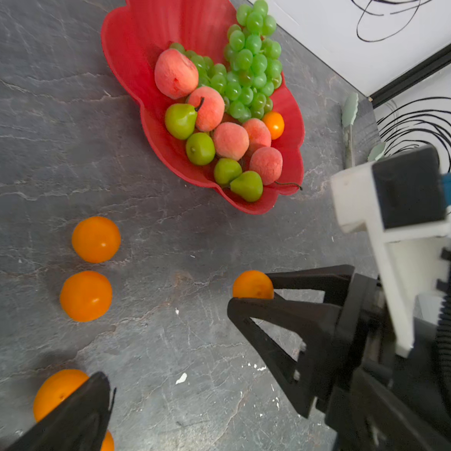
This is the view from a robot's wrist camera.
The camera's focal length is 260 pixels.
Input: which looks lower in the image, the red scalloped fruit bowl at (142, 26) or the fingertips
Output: the fingertips
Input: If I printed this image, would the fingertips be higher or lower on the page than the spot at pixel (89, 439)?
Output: higher
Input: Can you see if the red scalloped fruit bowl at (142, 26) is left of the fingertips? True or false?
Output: true
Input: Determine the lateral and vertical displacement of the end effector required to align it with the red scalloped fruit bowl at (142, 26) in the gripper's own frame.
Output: 84 millimetres left, then 142 millimetres up
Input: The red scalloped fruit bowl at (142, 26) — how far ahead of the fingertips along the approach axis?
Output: approximately 241 millimetres
